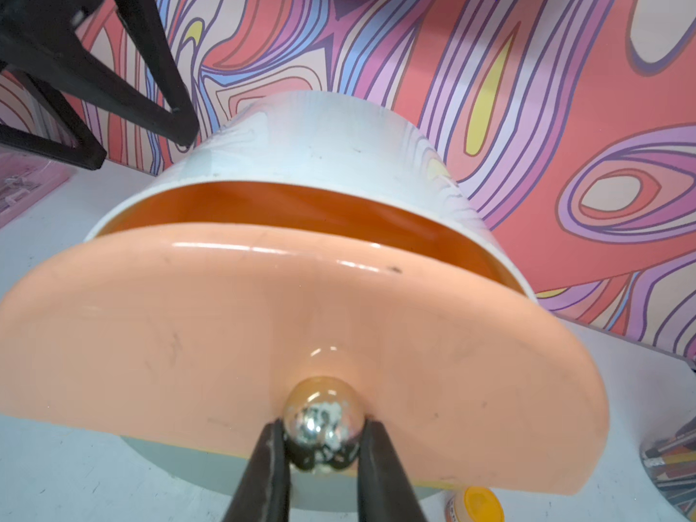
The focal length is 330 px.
Prompt: what is distance of the surface at (550,28) to the camera
Give it in m. Tell me briefly.
Response: Roughly 0.403 meters.

Prompt: I'm wondering how far the surface at (590,104) is from the surface at (358,308). Give it in m. Tell me briefly.
Response: Looks like 0.505 meters.

Prompt: At what distance from the camera does the surface at (456,105) appear? Give it in m. Tell me briefly.
Response: Roughly 0.462 meters from the viewpoint.

Prompt: Can you tell me which is farther away, the surface at (657,373) or the surface at (2,204)? Answer in a sentence.
Response: The surface at (657,373) is further away.

Prompt: Of the surface at (590,104) and the surface at (358,308), which has the smaller depth? Answer in a sentence.
Response: The surface at (358,308) is the nearer one.

Prompt: Guess how far the surface at (203,39) is from the lens. Give it in m. Answer in a sentence.
Response: The surface at (203,39) sits about 0.490 meters away.

Prompt: What's the length of the vector from the surface at (550,28) to the surface at (657,373)? Give it in m. Answer in a sentence.
Response: They're about 0.453 meters apart.

